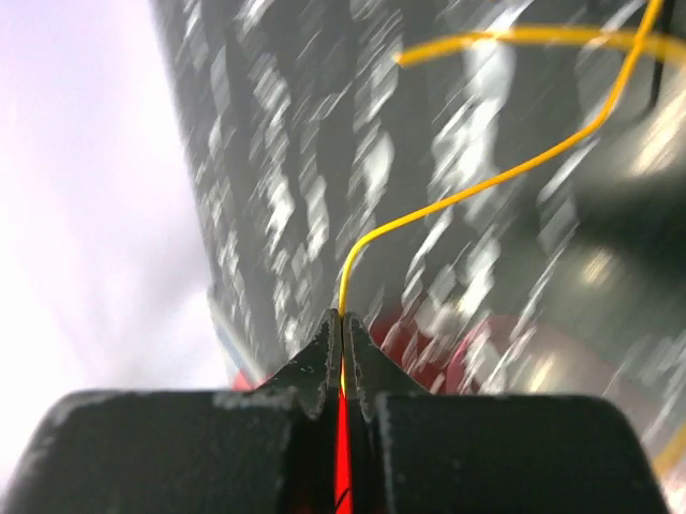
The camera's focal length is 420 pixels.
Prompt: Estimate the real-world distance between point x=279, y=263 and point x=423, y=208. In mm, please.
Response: Straight-line distance, point x=279, y=263 to point x=423, y=208: 201 mm.

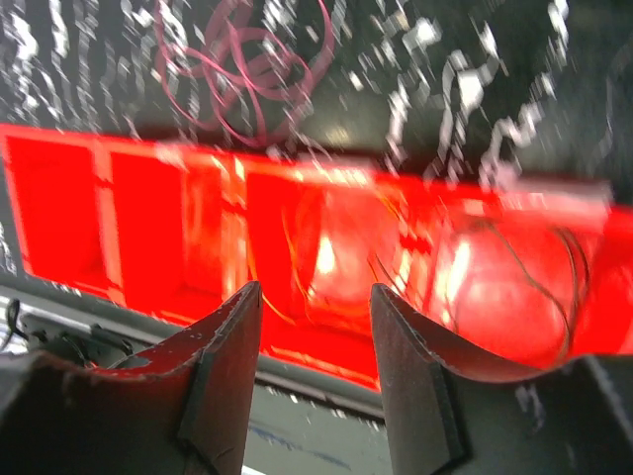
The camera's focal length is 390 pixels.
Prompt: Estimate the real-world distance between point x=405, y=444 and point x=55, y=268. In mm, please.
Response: Straight-line distance, point x=405, y=444 to point x=55, y=268: 418 mm.

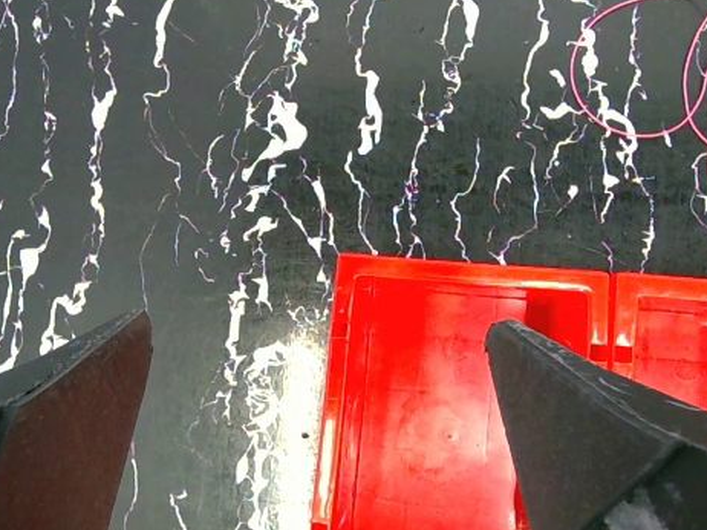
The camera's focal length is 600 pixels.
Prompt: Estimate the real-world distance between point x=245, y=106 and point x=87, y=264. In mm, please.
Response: Straight-line distance, point x=245, y=106 to point x=87, y=264: 142 mm.

